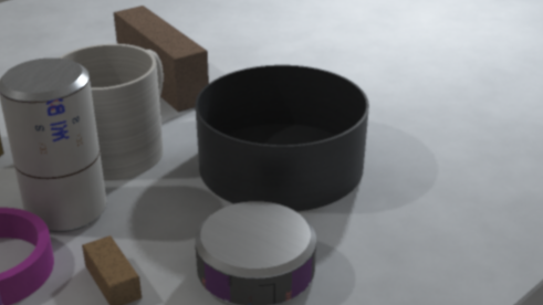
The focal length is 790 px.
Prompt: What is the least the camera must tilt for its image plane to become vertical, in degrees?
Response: ~31°

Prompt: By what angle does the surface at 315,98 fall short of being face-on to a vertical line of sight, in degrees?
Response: ~90°

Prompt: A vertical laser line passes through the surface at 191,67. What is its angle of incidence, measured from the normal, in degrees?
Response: ~90°

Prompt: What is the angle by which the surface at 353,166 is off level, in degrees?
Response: ~89°

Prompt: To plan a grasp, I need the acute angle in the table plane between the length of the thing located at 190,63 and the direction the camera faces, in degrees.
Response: ~33°

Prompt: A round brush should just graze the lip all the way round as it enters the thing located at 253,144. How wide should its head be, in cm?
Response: ~14.0 cm

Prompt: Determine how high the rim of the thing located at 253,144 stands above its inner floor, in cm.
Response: ~6.0 cm

